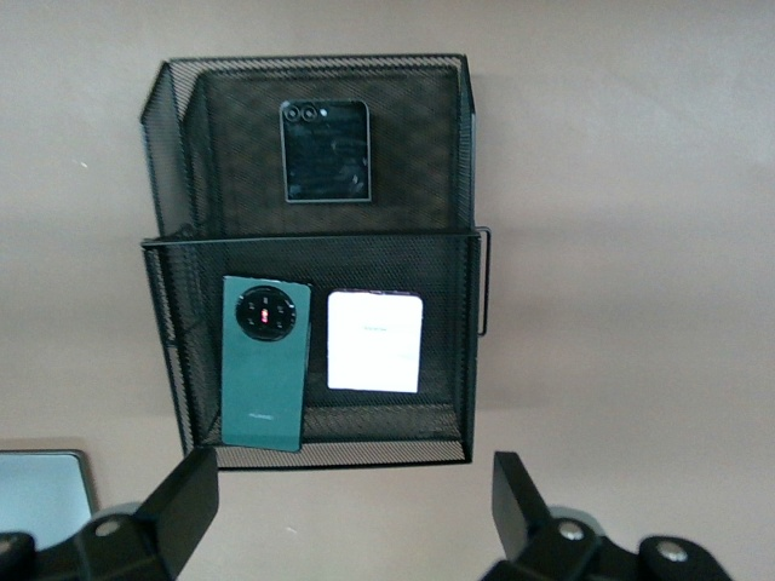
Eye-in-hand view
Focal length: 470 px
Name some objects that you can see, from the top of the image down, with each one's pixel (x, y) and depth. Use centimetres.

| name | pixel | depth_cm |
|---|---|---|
| black mesh basket | [211, 127] | 45.5 |
| black flip phone | [326, 143] | 38.6 |
| teal smartphone | [267, 321] | 37.4 |
| white square phone | [374, 338] | 37.4 |

